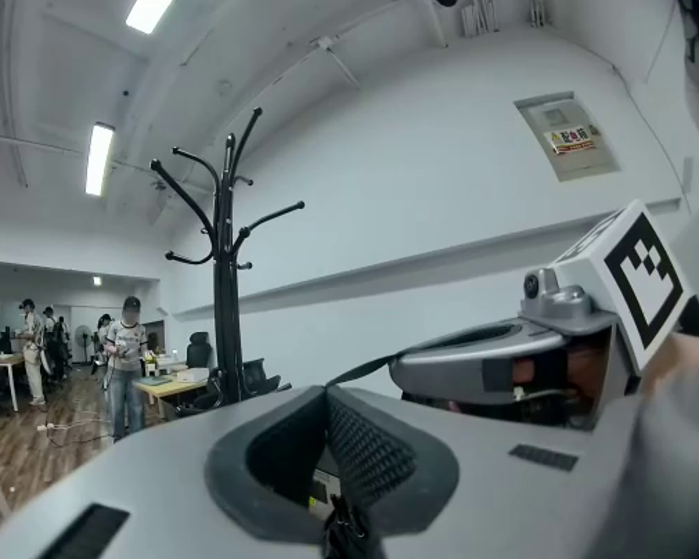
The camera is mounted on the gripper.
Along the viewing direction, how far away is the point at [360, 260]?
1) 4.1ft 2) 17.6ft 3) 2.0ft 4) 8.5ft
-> 1
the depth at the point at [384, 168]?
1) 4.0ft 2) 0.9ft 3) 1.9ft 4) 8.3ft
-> 1
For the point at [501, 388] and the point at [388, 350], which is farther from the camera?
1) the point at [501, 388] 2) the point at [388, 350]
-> 2
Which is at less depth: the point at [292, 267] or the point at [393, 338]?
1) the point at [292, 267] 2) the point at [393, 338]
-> 2
